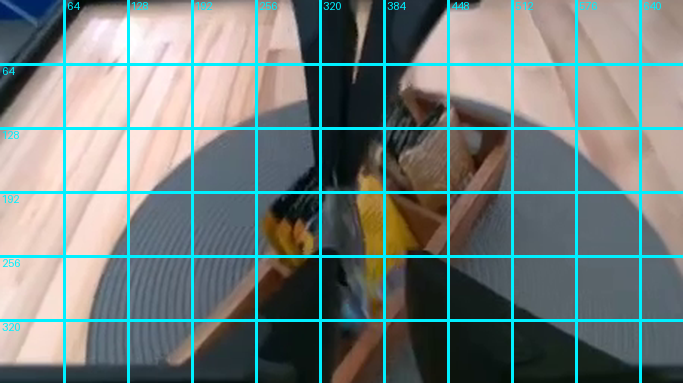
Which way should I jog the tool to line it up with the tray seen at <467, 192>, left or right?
Right.

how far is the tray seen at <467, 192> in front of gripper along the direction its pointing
176 millimetres.

